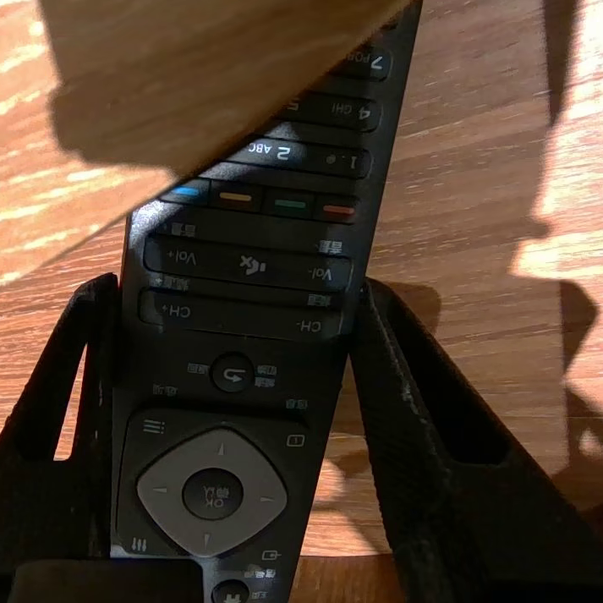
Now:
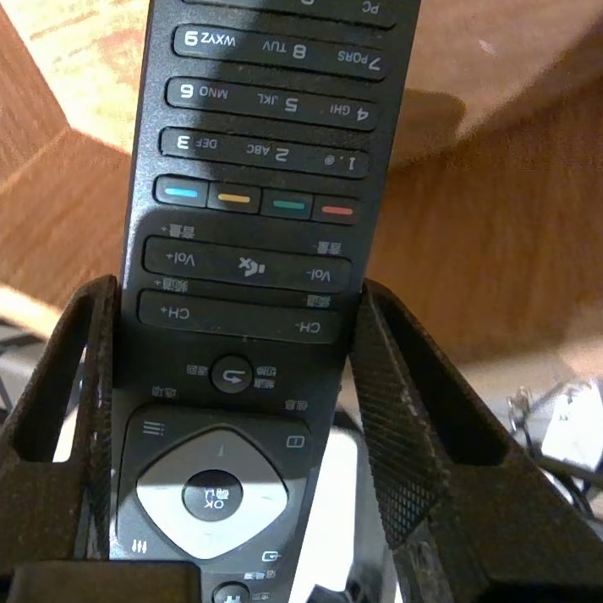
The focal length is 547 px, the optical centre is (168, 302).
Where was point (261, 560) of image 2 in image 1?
moved
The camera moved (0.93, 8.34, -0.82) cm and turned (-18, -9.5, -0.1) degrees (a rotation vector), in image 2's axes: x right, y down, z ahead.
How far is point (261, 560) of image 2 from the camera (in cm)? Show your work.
Same point in image 1: it moved, so can't triangulate
Depth by eye ~ 10.6 cm
